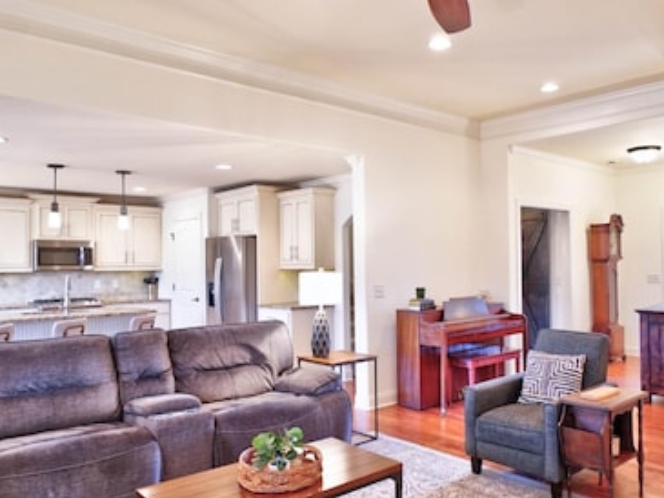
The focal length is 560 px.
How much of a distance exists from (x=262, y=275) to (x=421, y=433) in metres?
3.46

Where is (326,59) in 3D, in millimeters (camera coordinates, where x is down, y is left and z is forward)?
(-1453, 29, 4286)

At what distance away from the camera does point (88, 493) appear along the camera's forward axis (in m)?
2.87

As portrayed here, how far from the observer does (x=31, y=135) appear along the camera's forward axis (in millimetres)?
4703

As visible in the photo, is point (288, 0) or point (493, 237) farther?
point (493, 237)

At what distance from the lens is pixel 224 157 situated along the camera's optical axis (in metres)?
5.63

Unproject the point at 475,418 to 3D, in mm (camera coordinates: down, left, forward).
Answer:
(1081, -920, 3469)

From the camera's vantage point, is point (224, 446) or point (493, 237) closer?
point (224, 446)

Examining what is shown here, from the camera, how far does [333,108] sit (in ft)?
16.6

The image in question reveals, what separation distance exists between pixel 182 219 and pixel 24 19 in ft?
17.7

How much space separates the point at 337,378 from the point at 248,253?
3.63 m

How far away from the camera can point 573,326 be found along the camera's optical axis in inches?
288

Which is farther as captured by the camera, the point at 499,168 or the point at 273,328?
the point at 499,168

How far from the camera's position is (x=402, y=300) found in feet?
18.1

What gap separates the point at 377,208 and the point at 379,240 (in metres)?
0.32

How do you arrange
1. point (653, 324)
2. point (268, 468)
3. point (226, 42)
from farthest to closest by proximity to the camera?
point (653, 324) → point (226, 42) → point (268, 468)

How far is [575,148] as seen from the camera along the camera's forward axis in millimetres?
6409

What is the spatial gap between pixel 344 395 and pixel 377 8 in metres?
2.61

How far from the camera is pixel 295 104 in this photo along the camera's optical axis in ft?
15.7

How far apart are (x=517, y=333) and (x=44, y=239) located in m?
6.40

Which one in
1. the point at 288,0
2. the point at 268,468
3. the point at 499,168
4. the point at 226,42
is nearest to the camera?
the point at 268,468

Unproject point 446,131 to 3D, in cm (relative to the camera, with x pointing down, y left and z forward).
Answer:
(-128, -127, 601)

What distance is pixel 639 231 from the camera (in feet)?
24.7
